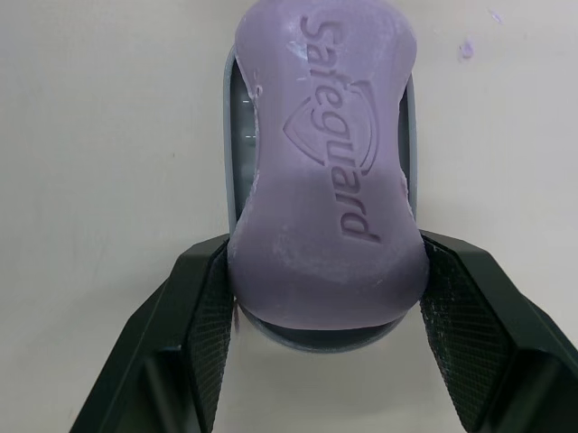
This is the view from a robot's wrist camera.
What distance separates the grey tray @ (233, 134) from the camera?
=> 10.1 centimeters.
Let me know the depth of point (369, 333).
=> 8.9 centimeters.
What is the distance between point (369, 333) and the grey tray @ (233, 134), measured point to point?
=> 6.6 centimeters.
